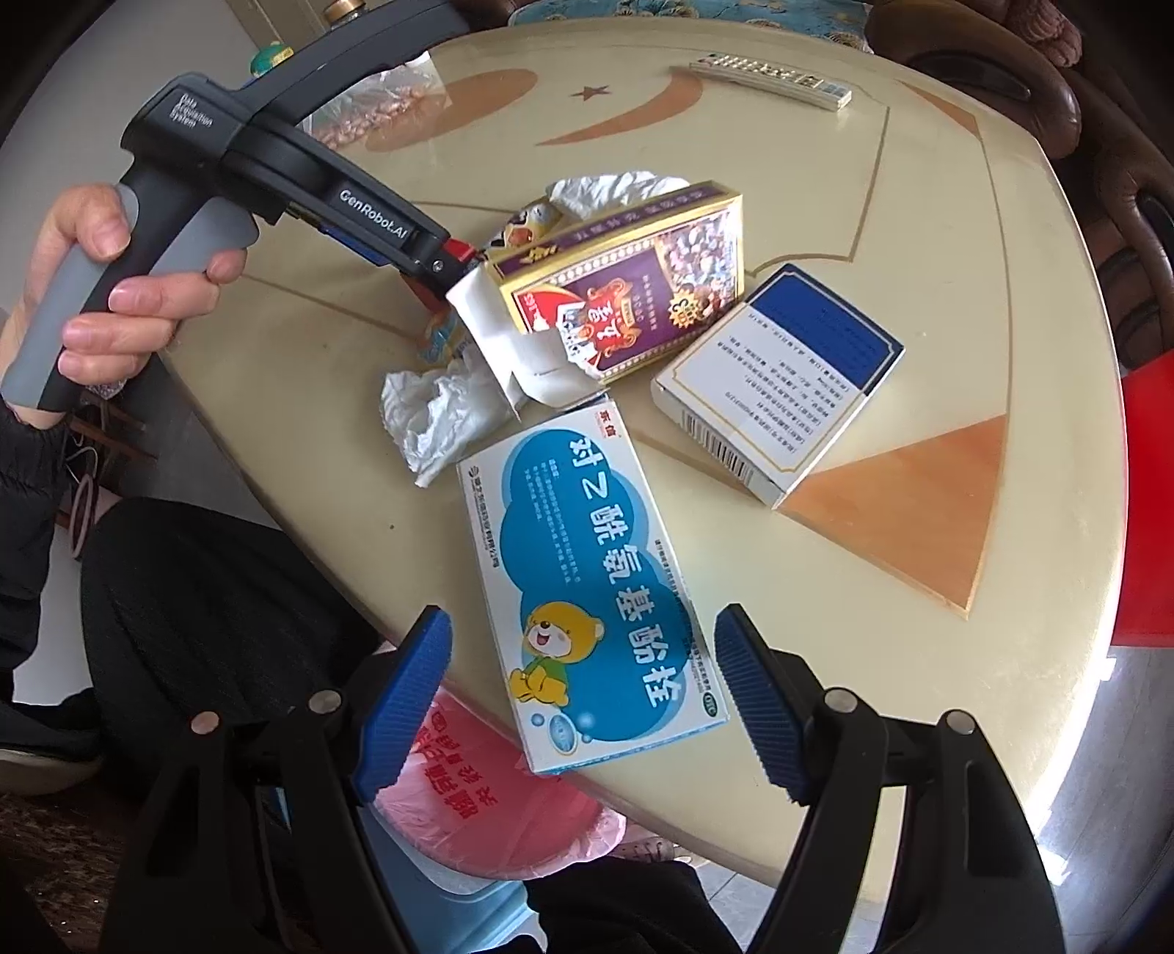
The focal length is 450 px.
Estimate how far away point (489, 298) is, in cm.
12.6
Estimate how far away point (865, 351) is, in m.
0.136
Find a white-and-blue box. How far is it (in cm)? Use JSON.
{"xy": [609, 671], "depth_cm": 12.3}
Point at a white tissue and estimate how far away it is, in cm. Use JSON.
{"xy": [434, 412], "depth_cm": 15.8}
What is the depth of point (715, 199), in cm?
12.2
